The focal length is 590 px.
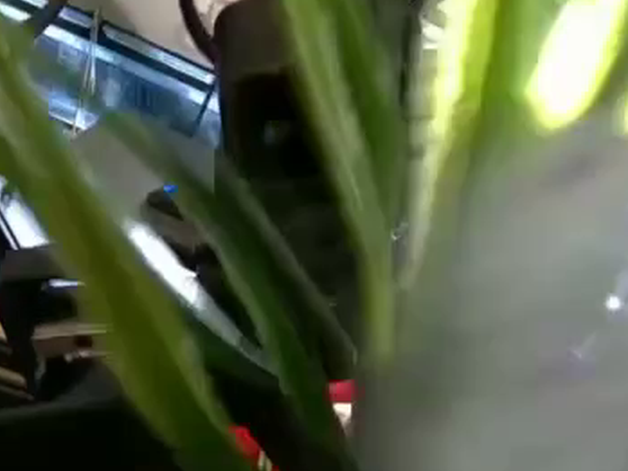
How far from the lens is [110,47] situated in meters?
2.840

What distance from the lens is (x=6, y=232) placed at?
0.474 m

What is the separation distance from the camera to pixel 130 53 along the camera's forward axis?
2.869 meters

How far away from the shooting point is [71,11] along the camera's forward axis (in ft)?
8.896

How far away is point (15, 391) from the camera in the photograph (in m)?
0.541
